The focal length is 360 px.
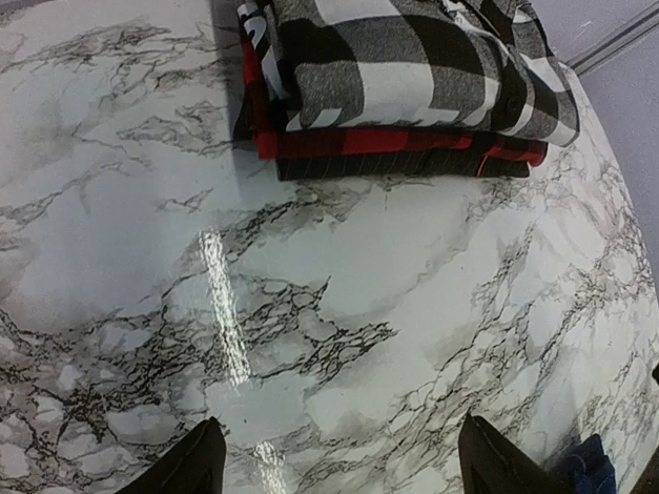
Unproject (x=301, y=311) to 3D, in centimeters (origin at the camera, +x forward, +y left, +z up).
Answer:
(20.7, 1.7, -3.8)

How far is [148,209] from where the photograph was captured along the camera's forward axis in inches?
7.40

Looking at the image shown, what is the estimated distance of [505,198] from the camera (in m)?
0.303

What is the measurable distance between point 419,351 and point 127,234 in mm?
199

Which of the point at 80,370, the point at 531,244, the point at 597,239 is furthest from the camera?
the point at 597,239

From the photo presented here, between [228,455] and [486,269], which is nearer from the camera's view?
[228,455]

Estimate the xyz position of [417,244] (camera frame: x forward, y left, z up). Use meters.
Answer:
(0.250, -0.064, 0.002)

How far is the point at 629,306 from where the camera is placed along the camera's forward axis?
37.3cm

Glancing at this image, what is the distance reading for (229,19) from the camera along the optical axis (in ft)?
0.798

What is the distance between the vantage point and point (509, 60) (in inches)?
6.70

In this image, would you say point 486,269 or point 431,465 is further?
point 486,269

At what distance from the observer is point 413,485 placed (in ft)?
0.660

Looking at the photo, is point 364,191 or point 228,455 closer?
point 228,455

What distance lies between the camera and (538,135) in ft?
0.685

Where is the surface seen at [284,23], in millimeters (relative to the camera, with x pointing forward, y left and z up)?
(146, 22, 107)

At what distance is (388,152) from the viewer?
0.219 metres

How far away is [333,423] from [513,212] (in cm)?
24.6

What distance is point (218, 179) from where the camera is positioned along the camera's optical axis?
0.683ft

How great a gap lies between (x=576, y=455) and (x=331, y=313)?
285mm

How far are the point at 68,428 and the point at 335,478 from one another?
0.523 ft

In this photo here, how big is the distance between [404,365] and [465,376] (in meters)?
0.057

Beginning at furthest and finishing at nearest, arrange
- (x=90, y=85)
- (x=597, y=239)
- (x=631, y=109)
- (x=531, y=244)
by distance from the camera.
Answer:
(x=631, y=109), (x=597, y=239), (x=531, y=244), (x=90, y=85)

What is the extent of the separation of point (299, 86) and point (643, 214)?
2.153ft
